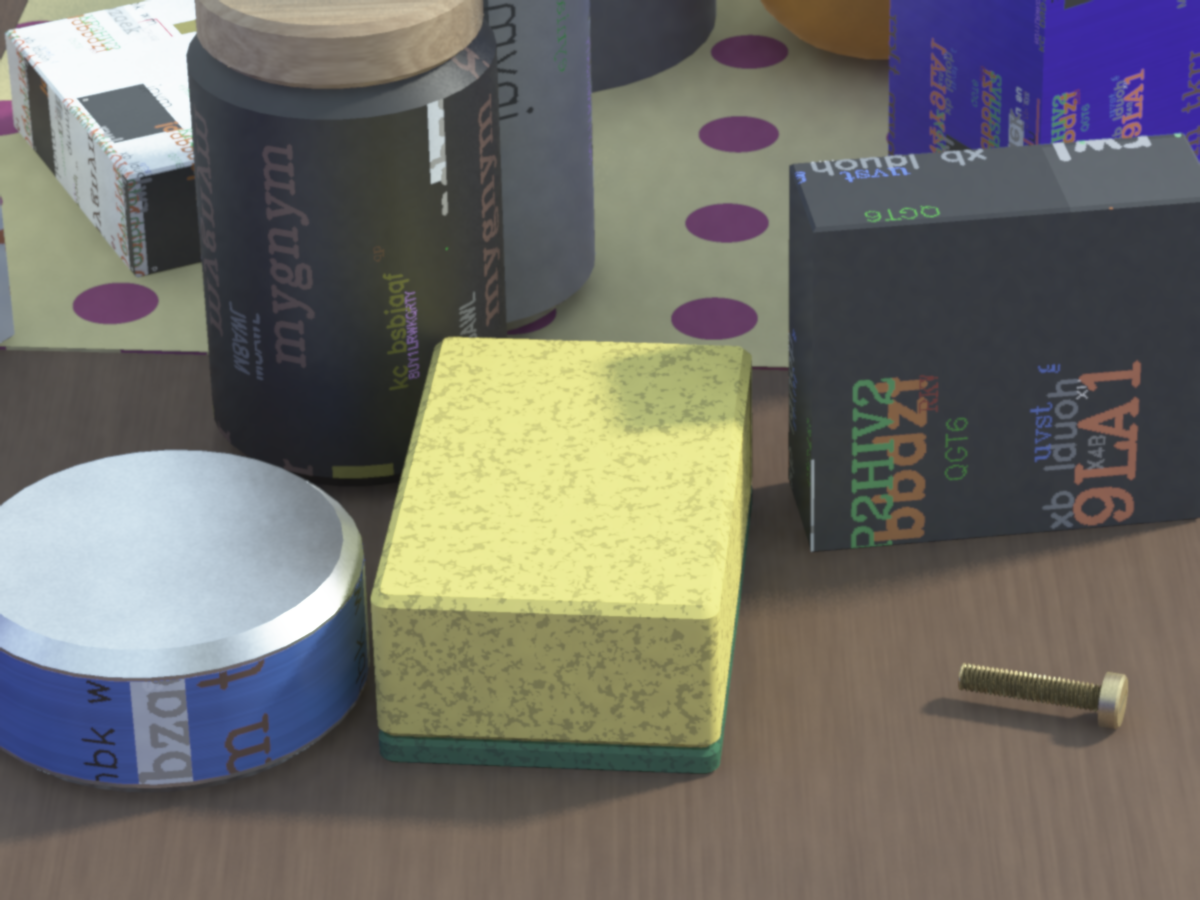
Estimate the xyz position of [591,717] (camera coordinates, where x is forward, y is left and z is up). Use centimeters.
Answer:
(88.7, 0.2, -5.4)

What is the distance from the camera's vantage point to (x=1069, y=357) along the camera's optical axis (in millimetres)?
946

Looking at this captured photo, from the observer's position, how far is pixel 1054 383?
0.95 m

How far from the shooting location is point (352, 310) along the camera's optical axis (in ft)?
3.15

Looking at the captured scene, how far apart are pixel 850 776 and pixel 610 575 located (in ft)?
0.21

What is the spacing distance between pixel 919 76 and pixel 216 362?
0.18 m

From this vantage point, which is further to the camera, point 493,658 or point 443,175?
point 443,175

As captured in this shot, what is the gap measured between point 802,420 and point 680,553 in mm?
80

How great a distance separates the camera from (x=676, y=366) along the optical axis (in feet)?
3.13

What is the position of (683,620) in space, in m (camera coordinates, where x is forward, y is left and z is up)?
(0.873, -0.017, -0.034)

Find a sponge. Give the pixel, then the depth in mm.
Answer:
(567, 557), 889 mm

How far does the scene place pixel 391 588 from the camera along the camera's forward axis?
0.88 meters

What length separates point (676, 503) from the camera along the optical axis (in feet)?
2.97

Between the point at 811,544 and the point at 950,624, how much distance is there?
41 mm

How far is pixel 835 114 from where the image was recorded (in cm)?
114.4

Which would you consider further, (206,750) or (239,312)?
(239,312)

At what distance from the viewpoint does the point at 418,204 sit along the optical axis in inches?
37.44

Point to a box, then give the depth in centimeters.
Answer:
[994, 341], 94.1 centimeters
